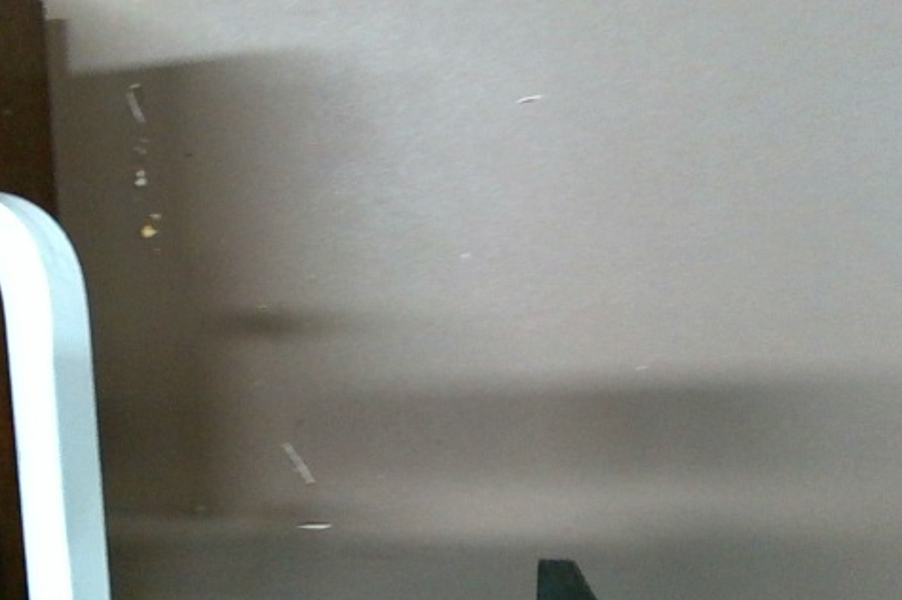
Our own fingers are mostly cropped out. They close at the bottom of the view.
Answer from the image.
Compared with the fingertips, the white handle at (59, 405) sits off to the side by 3.6 cm left.
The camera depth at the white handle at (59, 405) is 11.1 cm.
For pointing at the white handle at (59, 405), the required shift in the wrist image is up.
